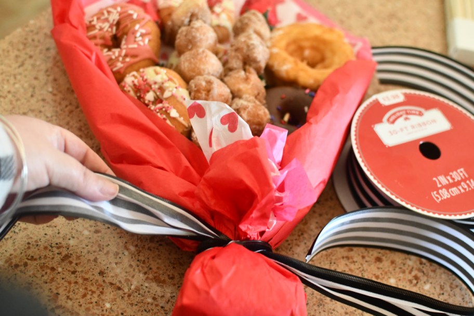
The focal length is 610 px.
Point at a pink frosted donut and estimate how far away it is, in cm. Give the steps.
Pixel: (125, 38)
Edge pixels: (100, 10), (150, 65)
Size in the image = √((150 − 100)² + (65 − 10)²) = 74 px
True size ≈ 7.5 cm
Distance = focal length × true size / size in the image = 610 × 7.5 / 74 = 61.8 cm
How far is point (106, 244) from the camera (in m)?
0.517
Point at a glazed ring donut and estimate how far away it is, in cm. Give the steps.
Pixel: (306, 53)
Edge pixels: (269, 58), (351, 49)
Size in the image = √((351 − 269)² + (58 − 49)²) = 82 px
True size ≈ 9.2 cm
Distance = focal length × true size / size in the image = 610 × 9.2 / 82 = 68.4 cm
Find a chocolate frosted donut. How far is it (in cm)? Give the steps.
Pixel: (288, 106)
Edge pixels: (266, 106), (308, 106)
Size in the image = 308 − 266 = 42 px
True size ≈ 4.2 cm
Distance = focal length × true size / size in the image = 610 × 4.2 / 42 = 61.0 cm
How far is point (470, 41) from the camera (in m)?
0.762
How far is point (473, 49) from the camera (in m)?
0.752
